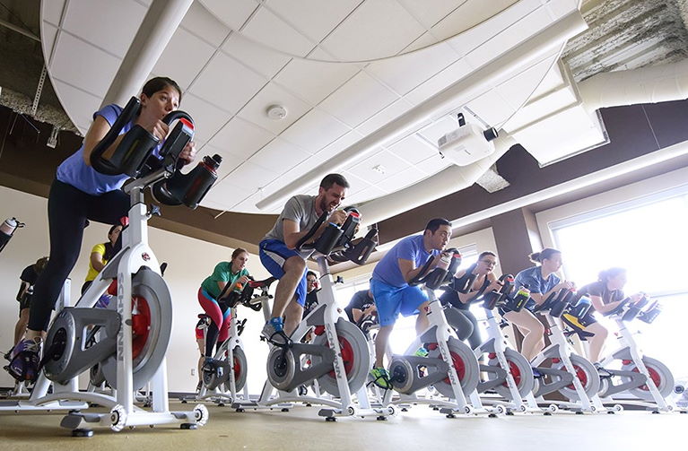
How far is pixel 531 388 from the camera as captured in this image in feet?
10.3

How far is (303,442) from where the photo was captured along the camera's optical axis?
0.98 metres

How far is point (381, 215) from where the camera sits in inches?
281

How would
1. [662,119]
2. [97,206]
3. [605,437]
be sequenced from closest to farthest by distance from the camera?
[605,437] < [97,206] < [662,119]

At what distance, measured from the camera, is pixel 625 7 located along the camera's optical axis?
4637mm

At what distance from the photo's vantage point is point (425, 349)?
286 cm

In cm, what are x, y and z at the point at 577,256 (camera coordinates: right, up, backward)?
(397, -53, -662)

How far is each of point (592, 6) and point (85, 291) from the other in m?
5.67

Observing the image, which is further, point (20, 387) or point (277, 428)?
point (20, 387)

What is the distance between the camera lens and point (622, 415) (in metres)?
2.88

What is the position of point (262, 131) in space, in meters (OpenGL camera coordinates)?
(-0.99, 1.14, -4.70)

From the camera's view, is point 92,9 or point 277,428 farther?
point 92,9

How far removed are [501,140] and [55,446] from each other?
584 centimetres

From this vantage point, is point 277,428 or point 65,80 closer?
point 277,428

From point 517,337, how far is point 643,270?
2.16 meters

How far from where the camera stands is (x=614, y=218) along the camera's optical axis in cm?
634

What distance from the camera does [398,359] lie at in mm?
2723

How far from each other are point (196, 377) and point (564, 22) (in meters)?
7.08

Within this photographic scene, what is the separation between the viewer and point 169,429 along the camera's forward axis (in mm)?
1159

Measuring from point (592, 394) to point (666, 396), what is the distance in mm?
979

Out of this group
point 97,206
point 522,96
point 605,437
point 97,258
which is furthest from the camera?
point 522,96

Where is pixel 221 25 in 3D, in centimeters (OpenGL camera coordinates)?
(-106, 173, -335)

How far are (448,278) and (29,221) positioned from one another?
6.18 m
